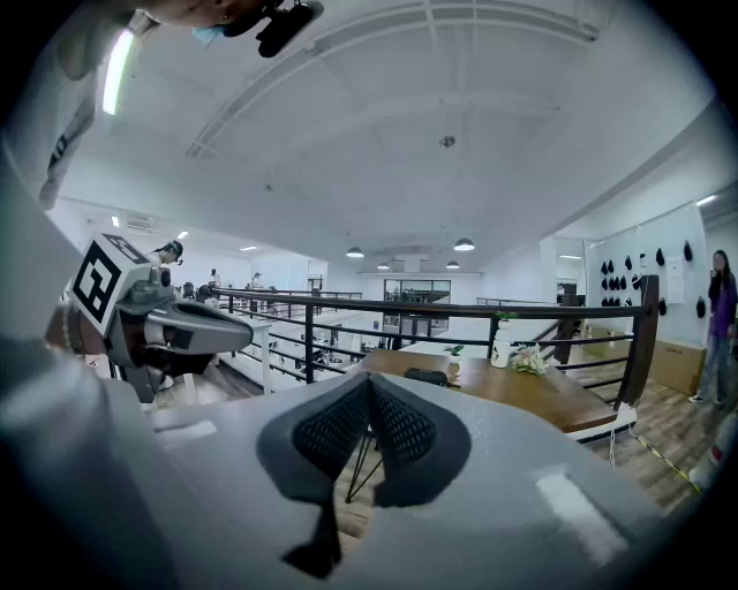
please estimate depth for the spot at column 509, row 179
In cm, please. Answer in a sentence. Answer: The spot at column 509, row 179 is at a depth of 240.6 cm.
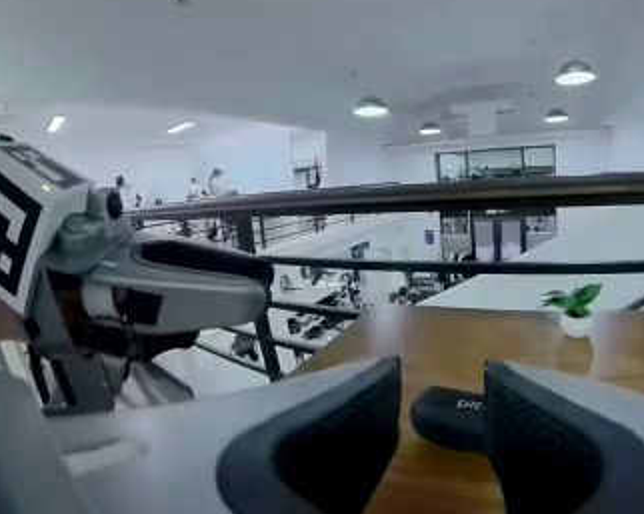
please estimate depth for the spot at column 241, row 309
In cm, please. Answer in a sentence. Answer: The spot at column 241, row 309 is at a depth of 18.0 cm.
